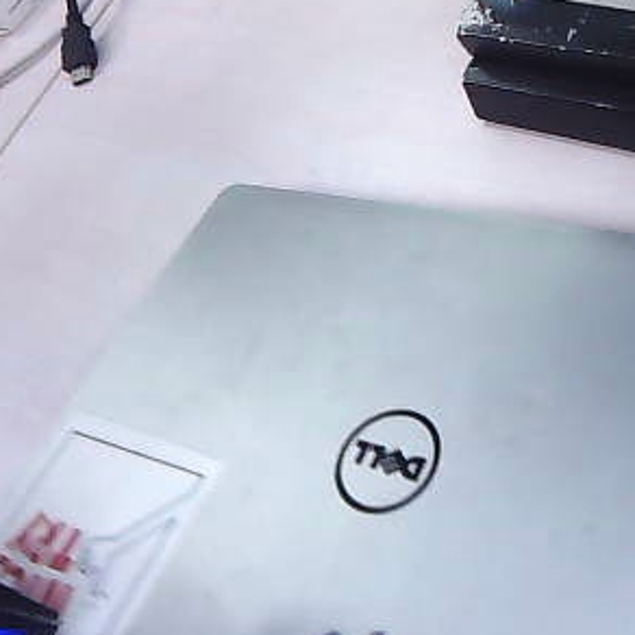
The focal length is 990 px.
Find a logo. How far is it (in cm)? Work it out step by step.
Pixel: (388, 457)
Endpoints: (347, 501), (427, 421)
Size in pixels = √((427 - 347)² + (501 - 421)²) = 113 px
Actual size ≈ 4.2 cm
Distance = focal length × actual size / size in pixels = 990 × 4.2 / 113 = 36.8 cm
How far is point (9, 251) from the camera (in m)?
0.564
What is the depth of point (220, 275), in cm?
45.7
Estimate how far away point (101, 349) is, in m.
0.493
